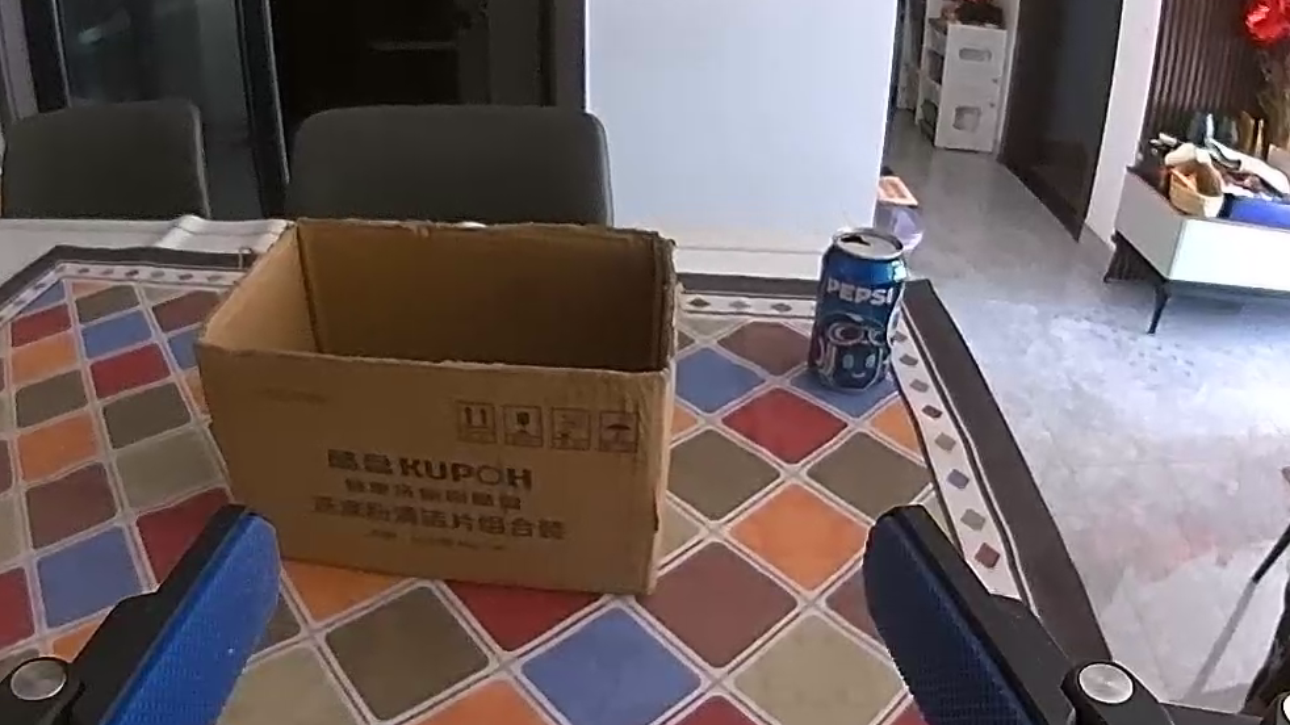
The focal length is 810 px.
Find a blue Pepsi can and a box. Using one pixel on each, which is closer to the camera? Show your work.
Blue Pepsi can: pixel (862, 268), depth ≈ 53.1 cm
Box: pixel (424, 398), depth ≈ 35.6 cm
Comparison: 35.6 < 53.1
Closer to the camera: box
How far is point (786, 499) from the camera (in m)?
0.475
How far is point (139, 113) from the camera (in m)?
0.988
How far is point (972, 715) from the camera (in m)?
0.074
